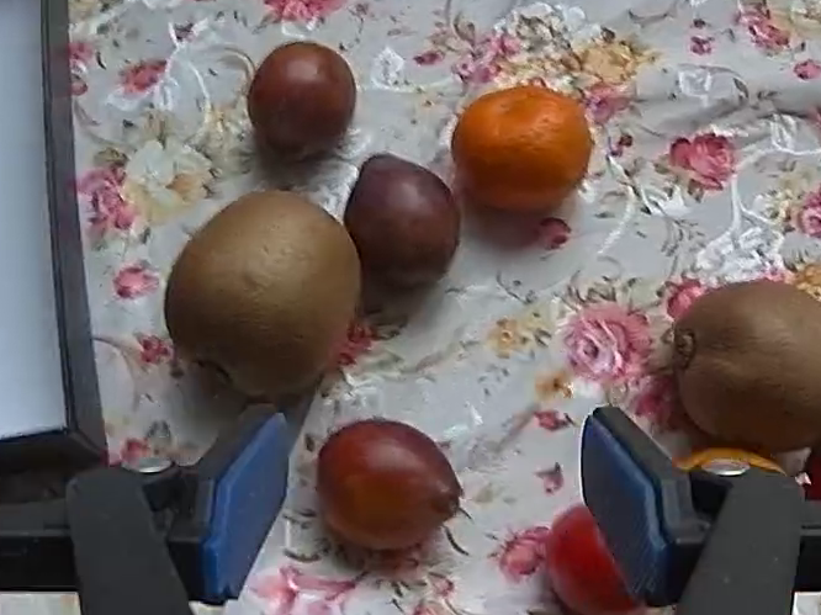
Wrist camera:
The estimated distance from the orange @ (522, 146) to the tomato @ (583, 574) is 12.5 cm.
The orange @ (522, 146) is roughly 4.2 cm across.
Seen from the camera, the tomato @ (583, 574) lies at a depth of 22.0 cm.
